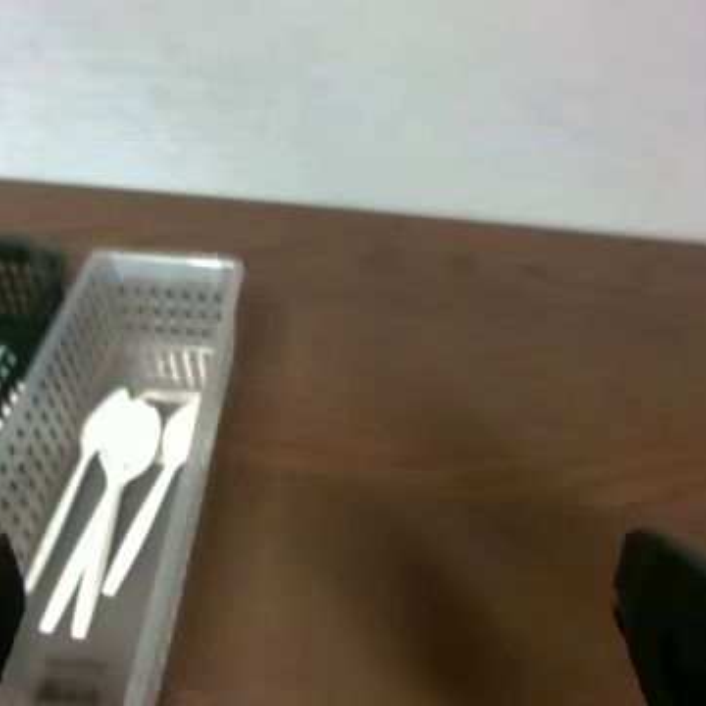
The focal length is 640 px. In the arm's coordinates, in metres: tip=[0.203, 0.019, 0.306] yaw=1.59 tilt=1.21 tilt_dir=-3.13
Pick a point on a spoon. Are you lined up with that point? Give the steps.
Spoon: pixel (151, 503)
Where the gripper would land if lowered straight down: below the image
Gap right in the image ≈ -0.107 m
Gap up in the image ≈ 0.196 m
Image right, in the arm's axes = (cos(yaw), sin(yaw)) = (cos(1.59), sin(1.59)) = (-0.019, 1.000)
Image up, in the arm's axes = (-sin(yaw), cos(yaw)) = (-1.000, -0.019)
Move = gap right * image right + gap up * image up = -0.107 * (-0.019, 1.000) + 0.196 * (-1.000, -0.019) = (-0.194, -0.111) m
Goal = tip + move = (0.203, 0.019) + (-0.194, -0.111) = (0.009, -0.092) m
Distance to move = sqrt((-0.194)^2 + (-0.111)^2) = 0.224 m
Lined up (within 0.02 m)? 0.224 >= 0.02, so no
